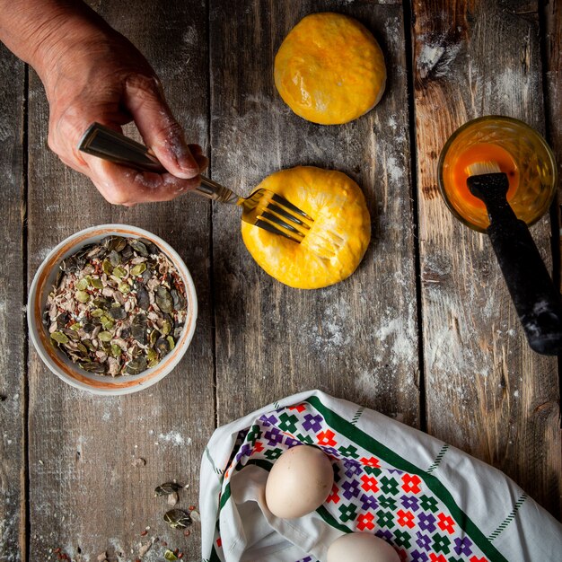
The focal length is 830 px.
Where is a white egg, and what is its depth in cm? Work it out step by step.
Pixel: (299, 482)
Endpoints: (275, 514), (321, 452)
Size in the image = sqrt((321 - 275)^2 + (514 - 452)^2) = 77 px
Physical size: about 5.8 cm
Distance from the camera = focal length * physical size / size in the image = 830 * 5.8 / 77 = 62.5 cm
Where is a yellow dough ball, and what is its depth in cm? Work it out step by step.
Pixel: (324, 233)
Endpoints: (286, 284), (342, 173)
Size in the image = sqrt((342 - 286)^2 + (284 - 173)^2) = 124 px
Physical size: about 9.5 cm
Distance from the camera = focal length * physical size / size in the image = 830 * 9.5 / 124 = 63.6 cm
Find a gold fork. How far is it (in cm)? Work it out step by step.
Pixel: (252, 206)
Endpoints: (83, 134), (308, 229)
Size in the image = sqrt((308 - 83)^2 + (229 - 134)^2) = 244 px
Physical size: about 17.7 cm
Distance from the camera = focal length * physical size / size in the image = 830 * 17.7 / 244 = 60.2 cm
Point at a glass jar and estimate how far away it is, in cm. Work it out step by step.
Pixel: (510, 161)
Endpoints: (438, 163), (556, 173)
Size in the image = sqrt((556 - 438)^2 + (173 - 163)^2) = 118 px
Physical size: about 8.8 cm
Distance from the camera = focal length * physical size / size in the image = 830 * 8.8 / 118 = 61.9 cm
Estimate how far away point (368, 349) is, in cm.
66.2
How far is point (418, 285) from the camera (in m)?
0.663
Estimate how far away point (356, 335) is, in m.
0.664
